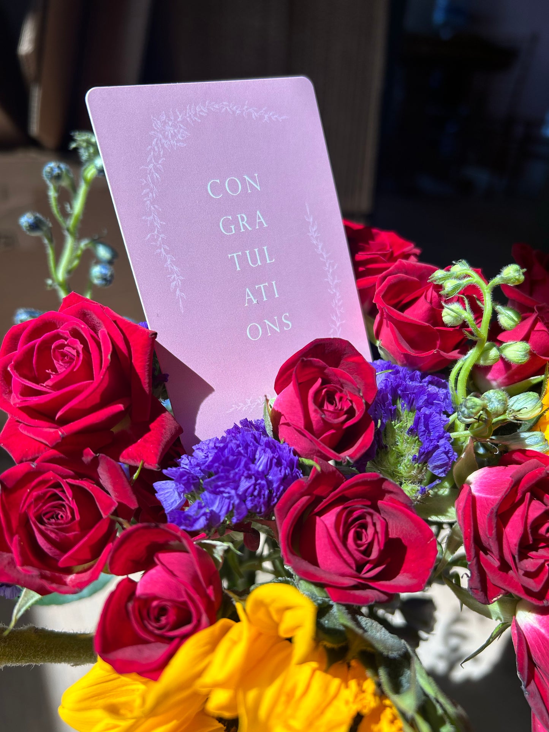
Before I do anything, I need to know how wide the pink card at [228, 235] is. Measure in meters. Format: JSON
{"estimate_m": 0.081}
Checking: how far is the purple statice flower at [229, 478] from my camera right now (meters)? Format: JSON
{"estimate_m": 0.218}
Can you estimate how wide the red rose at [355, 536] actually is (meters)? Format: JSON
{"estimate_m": 0.050}
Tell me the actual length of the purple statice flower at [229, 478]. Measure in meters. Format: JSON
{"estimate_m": 0.043}
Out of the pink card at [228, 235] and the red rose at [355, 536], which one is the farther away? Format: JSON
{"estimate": "pink card"}
